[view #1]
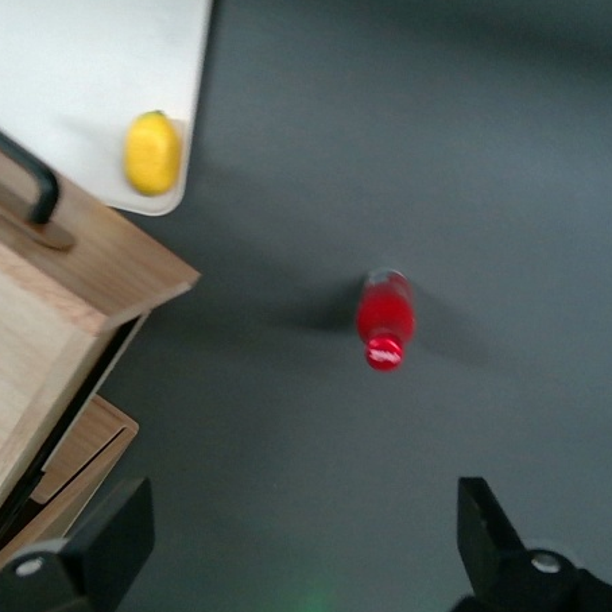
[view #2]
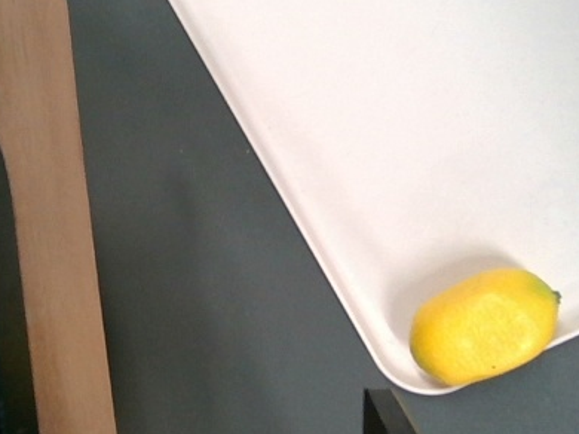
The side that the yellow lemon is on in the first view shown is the left.
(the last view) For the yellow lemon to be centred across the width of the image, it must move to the left.
